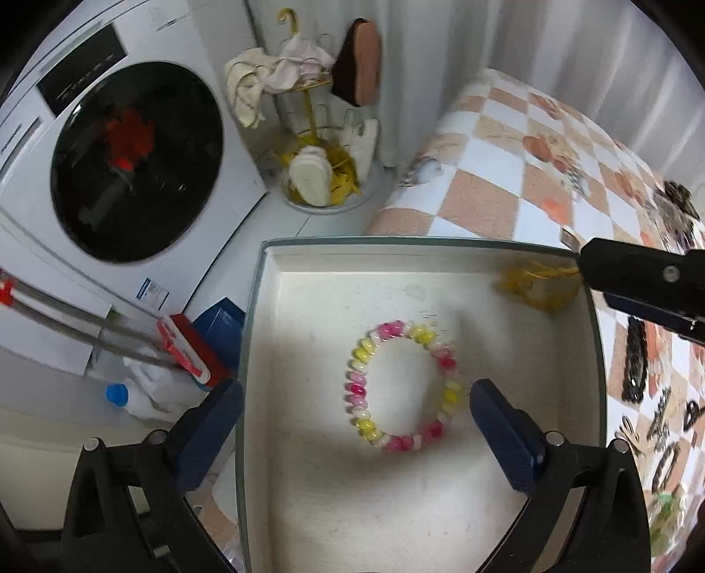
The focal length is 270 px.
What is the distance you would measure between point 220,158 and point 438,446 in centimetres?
81.2

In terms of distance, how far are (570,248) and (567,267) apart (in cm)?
6.2

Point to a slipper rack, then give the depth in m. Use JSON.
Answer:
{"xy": [310, 114], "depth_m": 0.683}

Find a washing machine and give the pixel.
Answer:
(136, 163)

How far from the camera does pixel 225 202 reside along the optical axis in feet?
2.420

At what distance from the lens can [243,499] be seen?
0.102 m

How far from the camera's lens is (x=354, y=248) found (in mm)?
153

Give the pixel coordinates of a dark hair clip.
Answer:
(637, 359)

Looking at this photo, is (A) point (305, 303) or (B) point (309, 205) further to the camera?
(B) point (309, 205)

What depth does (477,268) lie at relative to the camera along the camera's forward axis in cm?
16.3

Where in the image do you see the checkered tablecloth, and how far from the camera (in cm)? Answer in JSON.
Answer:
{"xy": [484, 198], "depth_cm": 19.8}

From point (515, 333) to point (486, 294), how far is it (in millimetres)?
32

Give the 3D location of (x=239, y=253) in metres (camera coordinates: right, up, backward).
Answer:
(-0.394, 0.162, -0.858)

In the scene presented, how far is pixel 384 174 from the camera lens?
0.948m

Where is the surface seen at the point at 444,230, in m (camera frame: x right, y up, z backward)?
(0.065, 0.051, -0.187)

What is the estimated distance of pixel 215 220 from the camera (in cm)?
73.5

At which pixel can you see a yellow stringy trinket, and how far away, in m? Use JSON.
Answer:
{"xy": [538, 286], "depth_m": 0.161}

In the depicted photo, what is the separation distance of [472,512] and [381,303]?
14.6 cm

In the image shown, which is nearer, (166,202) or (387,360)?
(387,360)

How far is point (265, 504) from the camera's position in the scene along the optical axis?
0.122m

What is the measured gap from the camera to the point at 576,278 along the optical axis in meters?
0.135

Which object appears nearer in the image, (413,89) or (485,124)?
(485,124)
